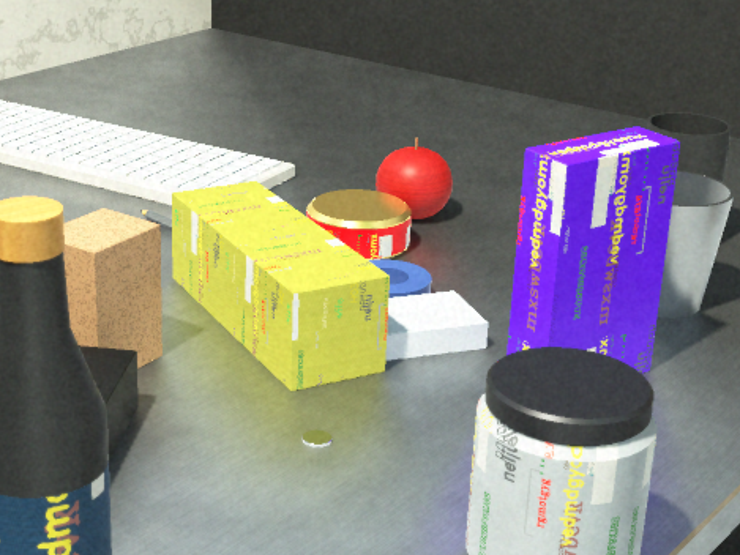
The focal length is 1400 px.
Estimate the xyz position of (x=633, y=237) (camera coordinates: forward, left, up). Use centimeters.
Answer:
(90.6, -16.7, 2.6)

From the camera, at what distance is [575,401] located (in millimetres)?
690

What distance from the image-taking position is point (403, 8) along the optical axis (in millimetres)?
1667

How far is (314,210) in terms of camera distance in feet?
3.69

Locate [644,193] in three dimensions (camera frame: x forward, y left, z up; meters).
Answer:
(0.897, -0.172, 0.053)

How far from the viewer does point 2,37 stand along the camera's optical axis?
156.7cm

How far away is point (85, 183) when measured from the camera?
4.134 ft

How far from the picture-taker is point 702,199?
1.07 meters

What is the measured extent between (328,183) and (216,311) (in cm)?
31.9

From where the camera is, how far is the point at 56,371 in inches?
22.07

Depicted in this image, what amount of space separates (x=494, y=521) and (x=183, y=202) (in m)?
0.41

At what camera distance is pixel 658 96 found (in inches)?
59.43

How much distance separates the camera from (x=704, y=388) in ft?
3.10

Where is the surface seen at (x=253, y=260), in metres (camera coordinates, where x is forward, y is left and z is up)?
(0.930, 0.078, 0.011)
